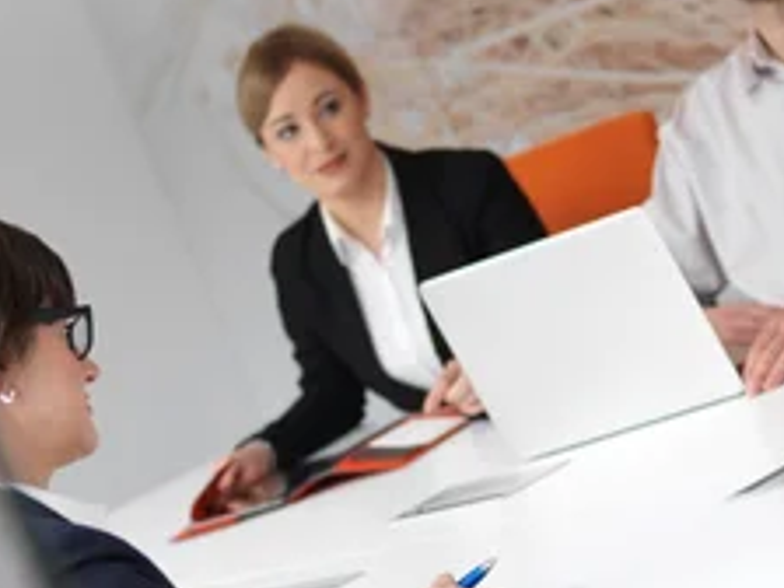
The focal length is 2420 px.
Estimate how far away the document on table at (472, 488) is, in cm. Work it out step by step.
Edge pixels: (410, 507), (562, 468)
Actual size ≈ 19.0 cm
Size in pixels = √((562 - 410)² + (507 - 468)²) = 157 px
Depth = focal length · actual size / size in pixels = 2420 · 19.0 / 157 = 292.9 cm
